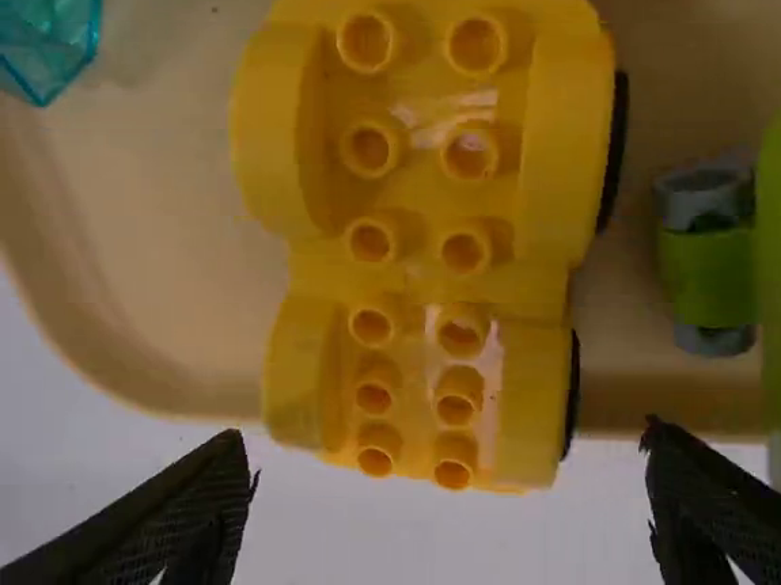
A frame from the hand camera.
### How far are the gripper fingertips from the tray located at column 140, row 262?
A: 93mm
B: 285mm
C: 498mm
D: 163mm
A

